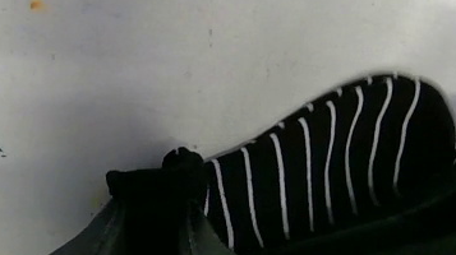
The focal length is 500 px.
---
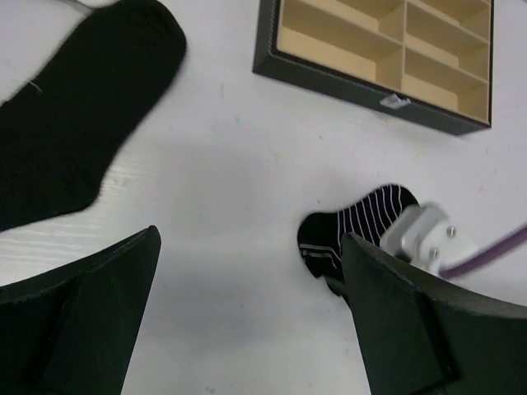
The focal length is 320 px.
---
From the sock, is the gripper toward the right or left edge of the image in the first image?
left
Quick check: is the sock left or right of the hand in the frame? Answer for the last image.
left
